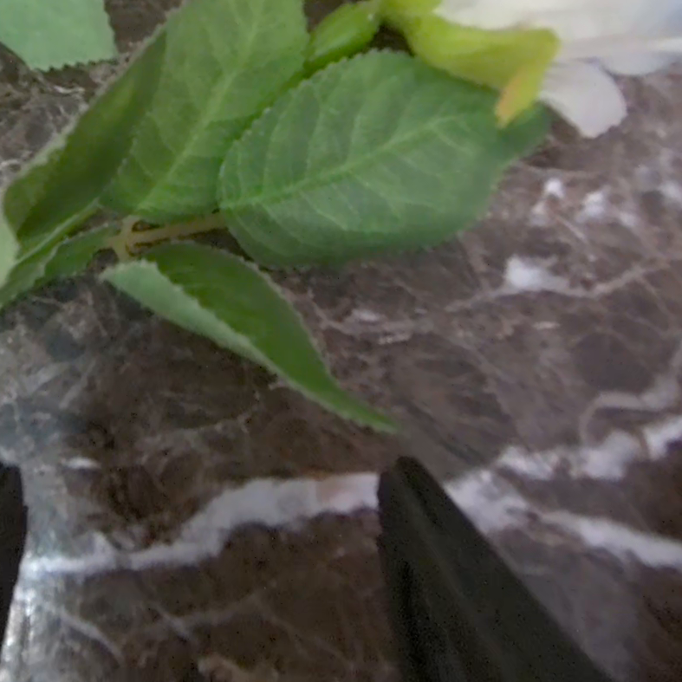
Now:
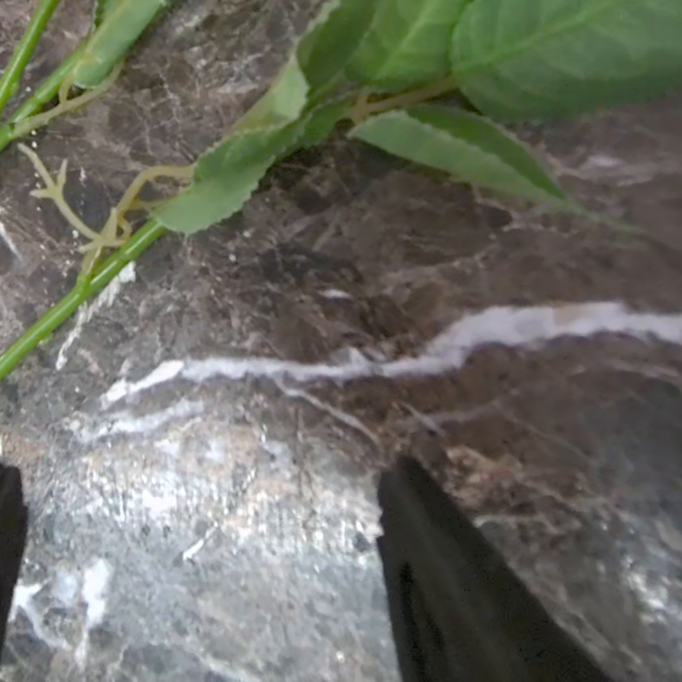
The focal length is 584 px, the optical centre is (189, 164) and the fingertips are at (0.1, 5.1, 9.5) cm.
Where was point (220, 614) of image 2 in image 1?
out of view
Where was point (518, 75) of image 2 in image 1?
[285, 220]
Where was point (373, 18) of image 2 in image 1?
[131, 145]
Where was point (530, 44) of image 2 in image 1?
[297, 189]
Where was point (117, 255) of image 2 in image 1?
out of view
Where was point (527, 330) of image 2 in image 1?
[288, 507]
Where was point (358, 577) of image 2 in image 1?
out of view
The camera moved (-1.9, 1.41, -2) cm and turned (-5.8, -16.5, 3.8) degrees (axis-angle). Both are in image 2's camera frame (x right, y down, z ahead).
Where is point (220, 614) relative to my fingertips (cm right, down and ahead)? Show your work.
In image 1: out of view, so can't triangulate
Depth by eye ≈ 14.7 cm
Right of the camera ≈ 0.8 cm
Down from the camera ≈ 10.6 cm
From the fingertips = (right, down, depth) − fingertips = (0.8, 10.6, 14.7) − (0.1, 5.1, 9.5) = (0.7, 5.5, 5.2) cm
Between the fingers? no
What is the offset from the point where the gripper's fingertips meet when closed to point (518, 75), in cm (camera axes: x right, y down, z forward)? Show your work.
In image 1: (285, 220)
Lens distortion: small, but non-square pixels can throw off triangulation
Depth by eye ≈ 11.8 cm
Right of the camera = (x − centre x) × depth / focal length = (518 − 189) × 11.8 / 584 = 6.6 cm
Down from the camera = (y − centre y) × depth / focal length = (75 − 164) × 11.8 / 584 = -1.8 cm
From the fingertips = (right, down, depth) − fingertips = (6.6, -1.8, 11.8) − (0.1, 5.1, 9.5) = (6.5, -6.9, 2.3) cm
Between the fingers? no
